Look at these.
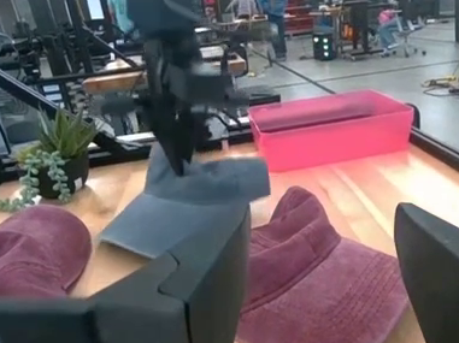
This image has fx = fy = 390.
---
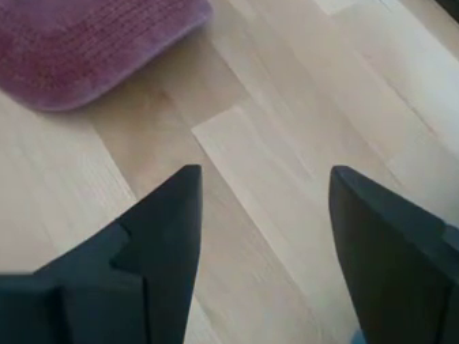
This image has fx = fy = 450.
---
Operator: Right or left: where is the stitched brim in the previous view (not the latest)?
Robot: right
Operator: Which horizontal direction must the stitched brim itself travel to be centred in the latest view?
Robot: right
